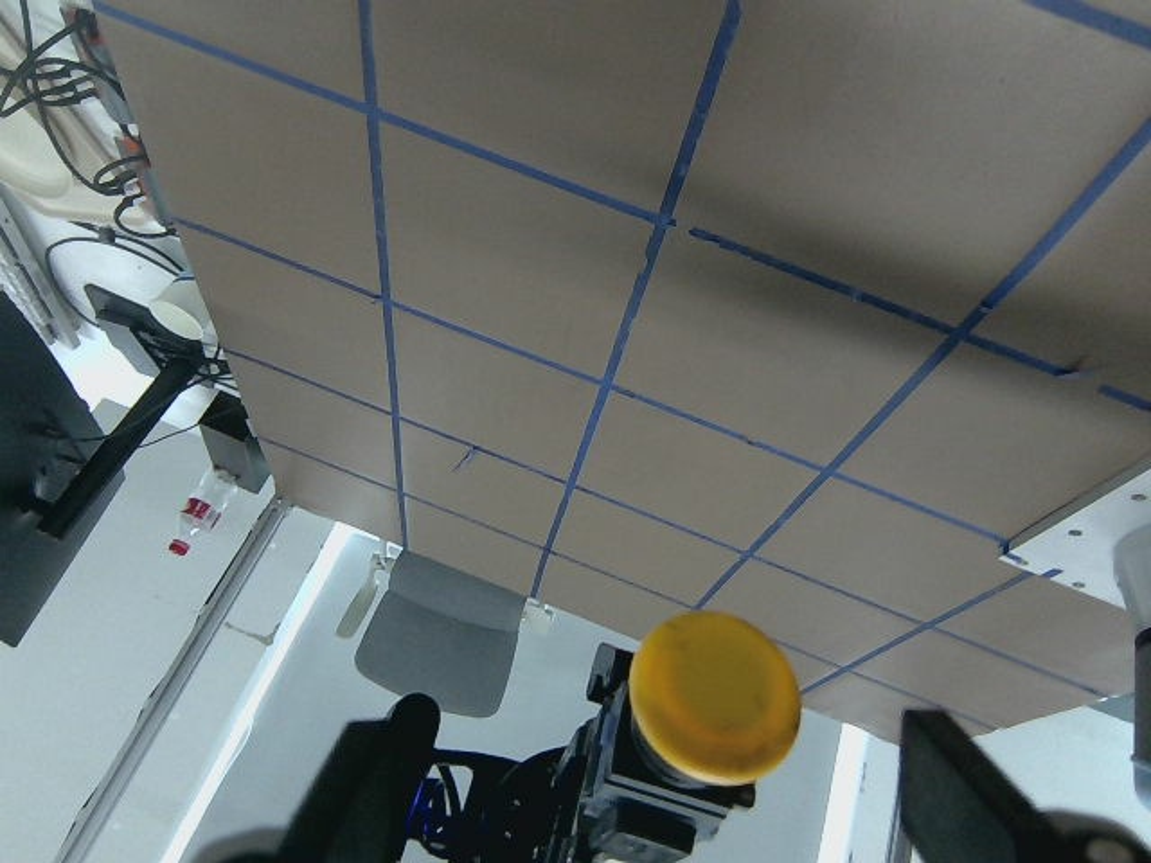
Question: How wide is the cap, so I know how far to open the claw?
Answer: 2.1in

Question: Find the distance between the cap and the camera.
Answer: 10.0in

